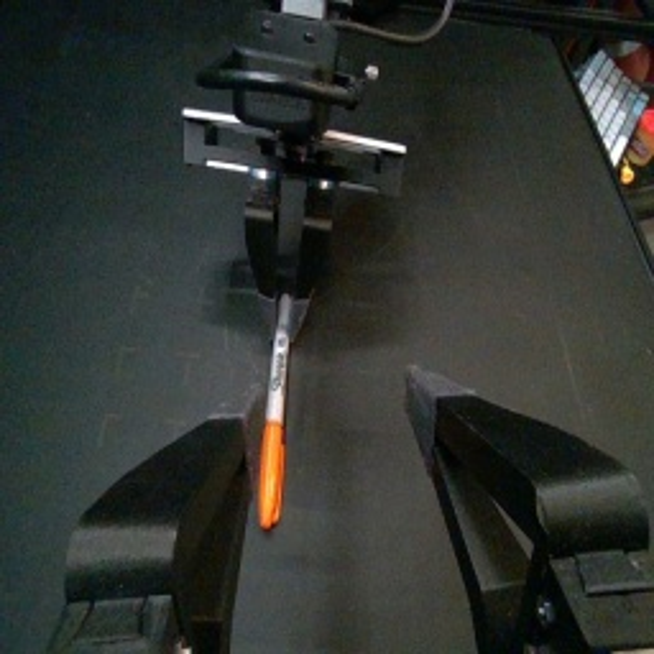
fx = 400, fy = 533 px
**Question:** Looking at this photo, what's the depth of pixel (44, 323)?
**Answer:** About 30.6 centimetres

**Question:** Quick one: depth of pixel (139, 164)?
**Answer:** About 37.7 centimetres

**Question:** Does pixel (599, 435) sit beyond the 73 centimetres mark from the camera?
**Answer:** No

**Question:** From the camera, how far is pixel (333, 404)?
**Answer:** About 30.4 centimetres

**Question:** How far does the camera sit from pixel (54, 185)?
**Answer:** About 36.0 centimetres

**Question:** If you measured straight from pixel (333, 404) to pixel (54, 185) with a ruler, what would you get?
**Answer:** About 29.5 centimetres

